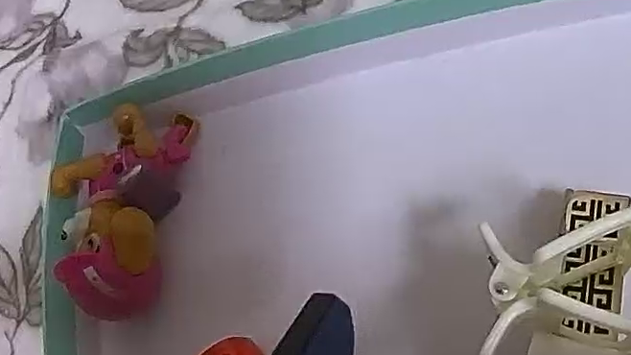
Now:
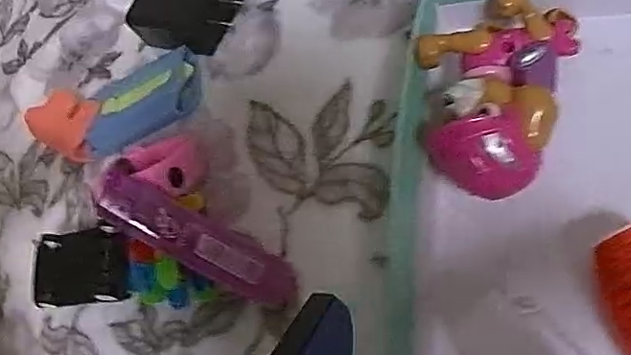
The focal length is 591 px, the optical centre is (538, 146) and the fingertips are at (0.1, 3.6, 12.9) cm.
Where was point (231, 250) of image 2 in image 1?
out of view
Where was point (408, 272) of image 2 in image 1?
out of view
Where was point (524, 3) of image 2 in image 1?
[136, 116]
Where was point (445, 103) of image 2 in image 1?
[64, 237]
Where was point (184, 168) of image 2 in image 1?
out of view
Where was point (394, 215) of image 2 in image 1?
[48, 348]
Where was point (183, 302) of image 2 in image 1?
out of view
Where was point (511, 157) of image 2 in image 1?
[109, 287]
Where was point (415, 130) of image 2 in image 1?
[54, 263]
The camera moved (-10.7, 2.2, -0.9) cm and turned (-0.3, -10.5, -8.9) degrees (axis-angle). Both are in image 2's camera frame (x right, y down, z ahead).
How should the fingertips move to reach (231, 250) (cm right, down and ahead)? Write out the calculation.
In image 1: out of view, so can't triangulate
Estimated depth ≈ 19.4 cm
Right of the camera ≈ -11.3 cm
Down from the camera ≈ 3.8 cm
Offset = (right, down, depth) - fingertips = (-11.3, 3.8, 19.4) - (0.1, 3.6, 12.9) = (-11.4, 0.2, 6.5) cm
Is that point where the fingertips would close? no
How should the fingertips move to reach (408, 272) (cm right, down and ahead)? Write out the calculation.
In image 1: out of view, so can't triangulate
Estimated depth ≈ 18.6 cm
Right of the camera ≈ -4.2 cm
Down from the camera ≈ 4.1 cm
Offset = (right, down, depth) - fingertips = (-4.2, 4.1, 18.6) - (0.1, 3.6, 12.9) = (-4.3, 0.5, 5.7) cm
Is that point where the fingertips would close? no
